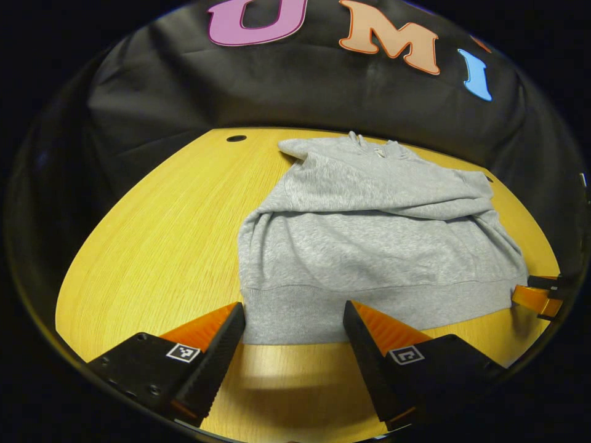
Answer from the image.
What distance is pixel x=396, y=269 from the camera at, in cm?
16.8 centimetres
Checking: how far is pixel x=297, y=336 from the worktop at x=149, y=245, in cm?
20.2 centimetres
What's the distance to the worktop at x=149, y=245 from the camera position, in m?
0.191 metres
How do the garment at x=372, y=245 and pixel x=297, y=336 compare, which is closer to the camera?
pixel x=297, y=336
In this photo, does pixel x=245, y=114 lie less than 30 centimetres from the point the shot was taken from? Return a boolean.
false
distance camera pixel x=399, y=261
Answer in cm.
17.4 centimetres
